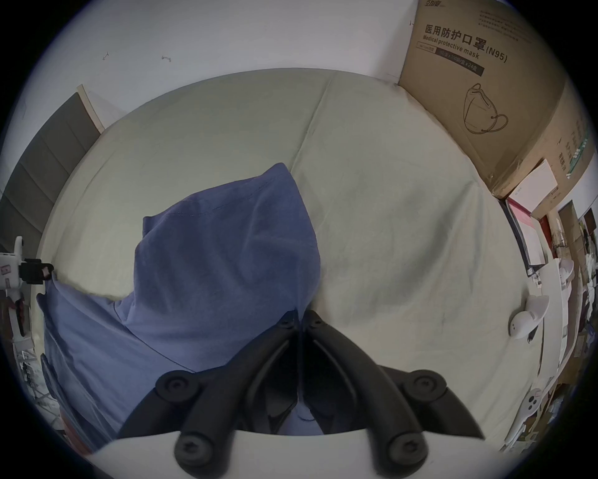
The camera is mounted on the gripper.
Checking: how far is the surface at (404,296) from my camera right now in cm? Answer in JSON.
Answer: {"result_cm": 12.3}
How far does the surface at (373,332) lie from the point of view of this shot in cm? Answer in JSON.
Answer: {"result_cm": 11.2}
Could you work out the distance between the surface at (336,337) and the surface at (368,198) in cm? Answer in JSON.
Answer: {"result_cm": 13.6}
Are the camera and the surface at (368,198) separated by more than 20 cm? Answer in JSON.
Answer: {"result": false}
How far away does the surface at (277,129) sit from the point where this was shot in cm? Answer in JSON.
Answer: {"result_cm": 21.6}
The surface at (273,188) vs the surface at (336,337), which is nearer the lens? Answer in JSON.
Answer: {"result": "surface at (336,337)"}
Looking at this photo, what's the depth of the surface at (403,250) in cm? Answer in JSON.
Answer: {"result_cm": 14.0}
